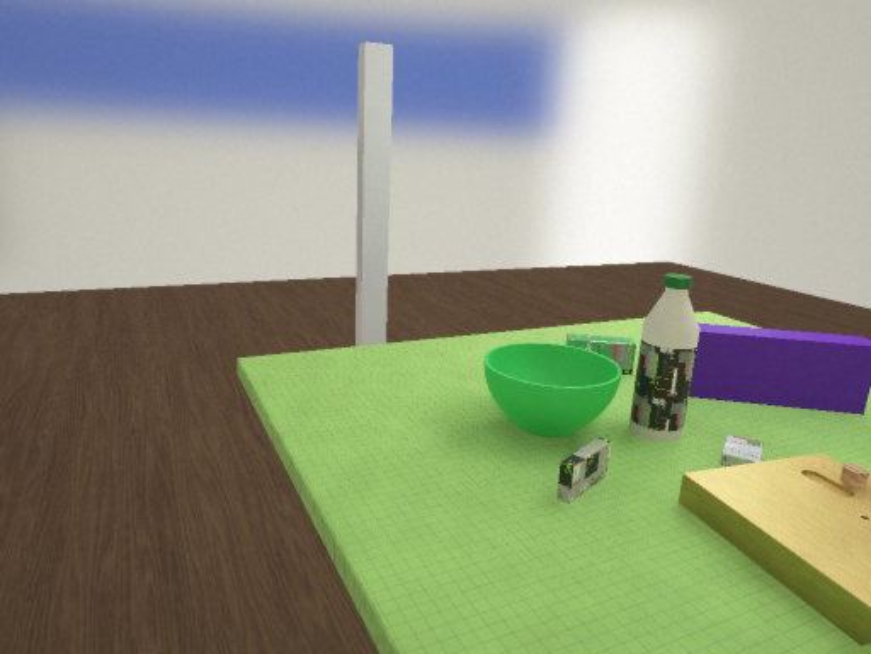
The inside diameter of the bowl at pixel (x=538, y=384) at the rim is 158 mm.
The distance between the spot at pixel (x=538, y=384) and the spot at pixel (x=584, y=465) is 111 mm.
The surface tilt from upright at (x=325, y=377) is 90 deg.
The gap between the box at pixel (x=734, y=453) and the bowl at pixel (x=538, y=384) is 133 mm.
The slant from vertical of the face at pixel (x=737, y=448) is 89 deg.
